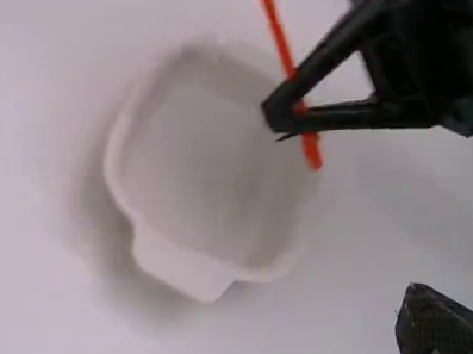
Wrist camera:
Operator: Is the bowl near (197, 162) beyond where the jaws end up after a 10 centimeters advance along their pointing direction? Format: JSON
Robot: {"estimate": true}
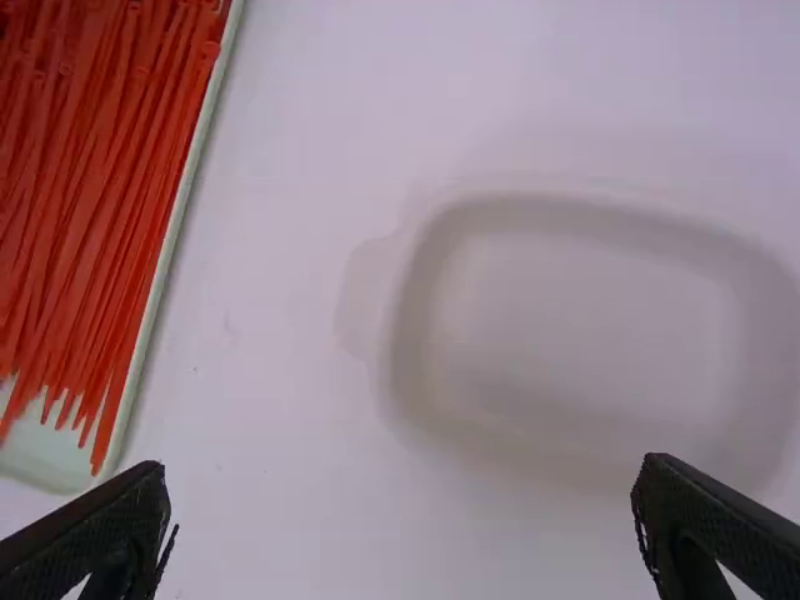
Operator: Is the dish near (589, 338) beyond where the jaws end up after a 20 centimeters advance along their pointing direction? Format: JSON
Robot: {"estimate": false}
